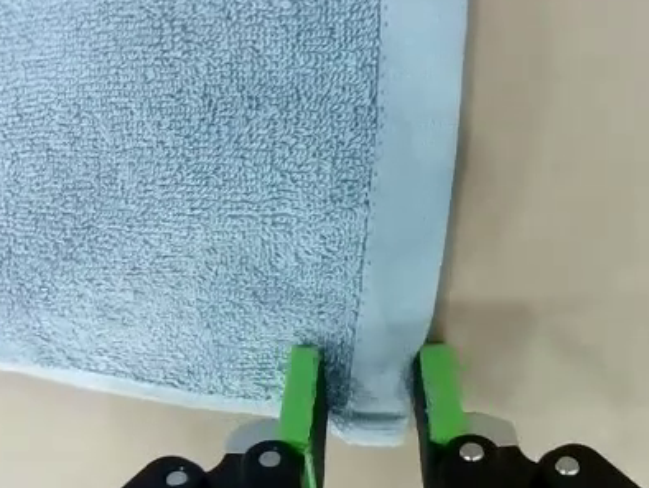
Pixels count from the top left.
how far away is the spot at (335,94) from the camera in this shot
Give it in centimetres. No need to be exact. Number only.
13
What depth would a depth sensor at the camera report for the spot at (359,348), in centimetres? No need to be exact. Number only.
16
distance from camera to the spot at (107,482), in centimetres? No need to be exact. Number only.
20
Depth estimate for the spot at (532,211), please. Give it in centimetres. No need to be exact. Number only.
13
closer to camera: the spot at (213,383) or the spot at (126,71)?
spot at (126,71)
